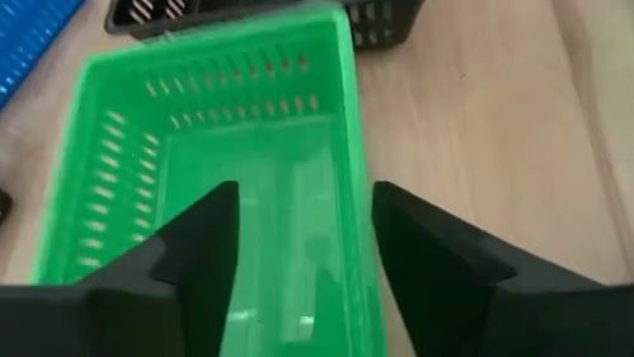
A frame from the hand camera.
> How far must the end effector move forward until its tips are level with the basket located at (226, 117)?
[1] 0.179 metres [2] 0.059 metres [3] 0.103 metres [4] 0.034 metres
3
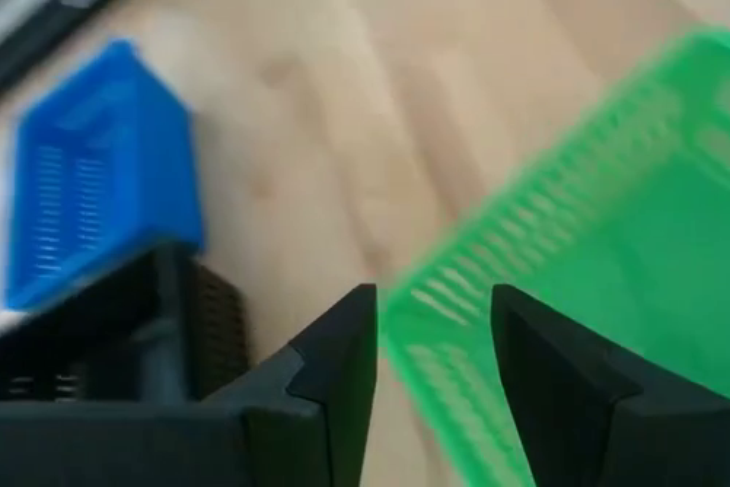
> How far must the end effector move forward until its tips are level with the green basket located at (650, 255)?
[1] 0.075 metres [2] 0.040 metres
1
